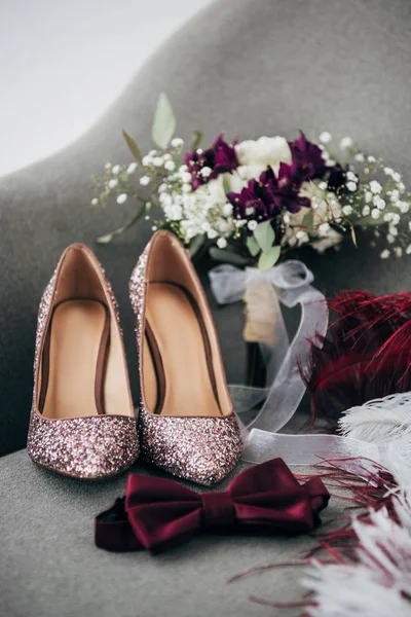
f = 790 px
Quick check: width of the rose gold sequin shoe located at x=181, y=368? Answer: That'd be about 6.8 centimetres.
What's the z-distance of the burgundy bow tie from the camera? Answer: The depth is 47.2 centimetres.
The length of the burgundy bow tie is what? Answer: About 14.1 centimetres.
As seen in the photo, which lies farther from the camera: the rose gold sequin shoe located at x=181, y=368 or the pointed toe of shoe located at x=83, y=444? Answer: My answer is the rose gold sequin shoe.
Actual length of the pointed toe of shoe located at x=83, y=444, please. Answer: Looks like 7.4 centimetres.
